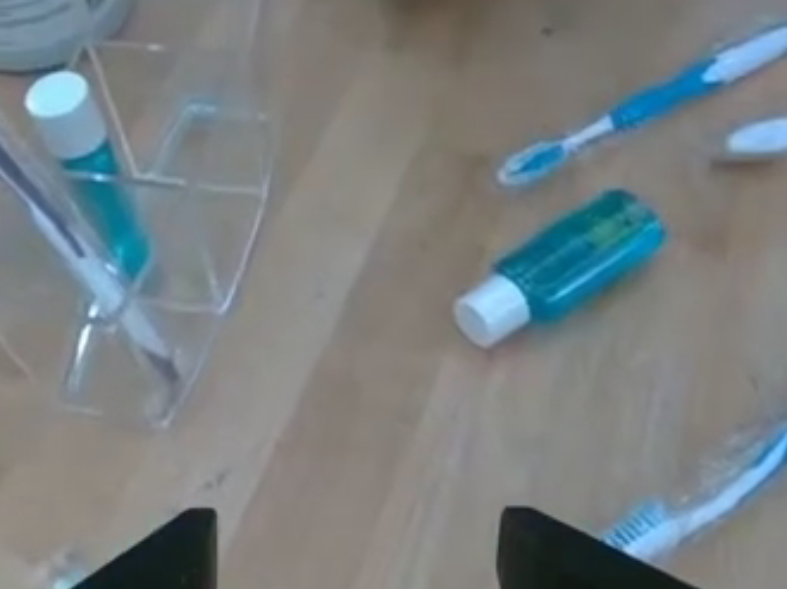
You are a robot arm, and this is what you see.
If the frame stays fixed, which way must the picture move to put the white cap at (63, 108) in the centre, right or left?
Right

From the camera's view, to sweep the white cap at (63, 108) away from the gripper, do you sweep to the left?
Yes

